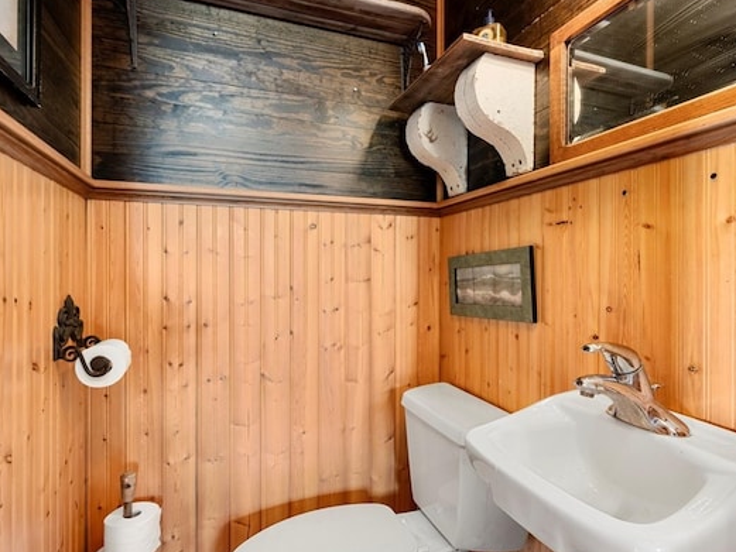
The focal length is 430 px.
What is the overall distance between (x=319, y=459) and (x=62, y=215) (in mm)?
1144

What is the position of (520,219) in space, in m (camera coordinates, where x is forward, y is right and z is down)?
(1.29, 0.47, -0.17)

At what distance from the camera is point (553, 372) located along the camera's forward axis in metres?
1.17

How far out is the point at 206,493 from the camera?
1.52 meters

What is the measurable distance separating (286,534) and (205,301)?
30.6 inches

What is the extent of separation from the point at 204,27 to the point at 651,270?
1.58 m

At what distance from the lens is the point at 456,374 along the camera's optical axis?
1634 mm

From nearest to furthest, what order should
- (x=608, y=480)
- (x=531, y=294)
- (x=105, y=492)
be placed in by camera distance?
1. (x=608, y=480)
2. (x=531, y=294)
3. (x=105, y=492)

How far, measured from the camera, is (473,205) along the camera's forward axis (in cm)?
153

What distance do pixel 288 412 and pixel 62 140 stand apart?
1.09 metres

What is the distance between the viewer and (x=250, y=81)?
158 cm

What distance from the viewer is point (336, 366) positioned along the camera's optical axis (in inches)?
64.8

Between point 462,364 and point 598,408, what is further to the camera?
point 462,364

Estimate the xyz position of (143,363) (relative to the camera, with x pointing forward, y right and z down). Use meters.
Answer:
(1.47, -0.73, 0.29)

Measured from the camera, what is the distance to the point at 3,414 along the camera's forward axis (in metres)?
0.92

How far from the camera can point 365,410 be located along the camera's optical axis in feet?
5.52

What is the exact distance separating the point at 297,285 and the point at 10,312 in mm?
814

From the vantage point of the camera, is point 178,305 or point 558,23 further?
point 178,305

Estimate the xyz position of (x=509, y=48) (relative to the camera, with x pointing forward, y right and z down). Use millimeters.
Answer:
(1215, 405, -648)

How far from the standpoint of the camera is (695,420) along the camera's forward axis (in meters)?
0.80

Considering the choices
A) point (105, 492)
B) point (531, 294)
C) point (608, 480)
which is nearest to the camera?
point (608, 480)

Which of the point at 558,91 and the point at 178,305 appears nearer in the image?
the point at 558,91

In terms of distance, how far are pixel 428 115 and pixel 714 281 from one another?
1.09m
